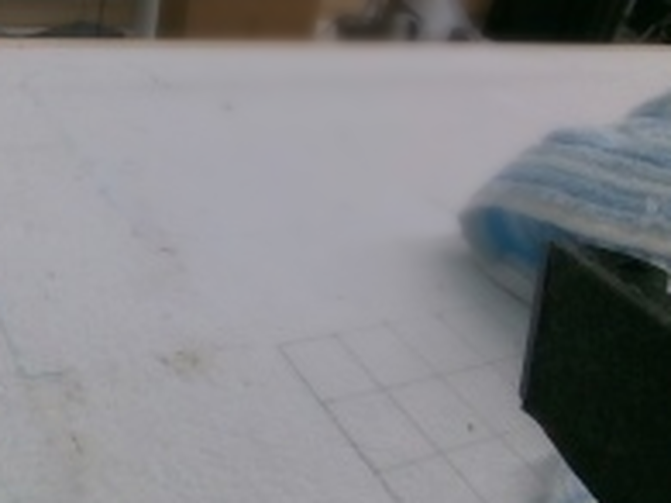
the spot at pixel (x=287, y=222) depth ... 27.8 centimetres.
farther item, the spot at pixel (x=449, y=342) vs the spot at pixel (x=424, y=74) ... The spot at pixel (x=424, y=74).
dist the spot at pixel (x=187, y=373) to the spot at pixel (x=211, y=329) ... 2.2 centimetres.
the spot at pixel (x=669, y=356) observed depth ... 8.0 centimetres.
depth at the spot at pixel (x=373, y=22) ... 269.5 centimetres.
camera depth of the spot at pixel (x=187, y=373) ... 19.3 centimetres.
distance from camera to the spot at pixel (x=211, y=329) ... 21.3 centimetres.
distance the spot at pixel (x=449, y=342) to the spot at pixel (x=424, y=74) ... 28.9 centimetres.
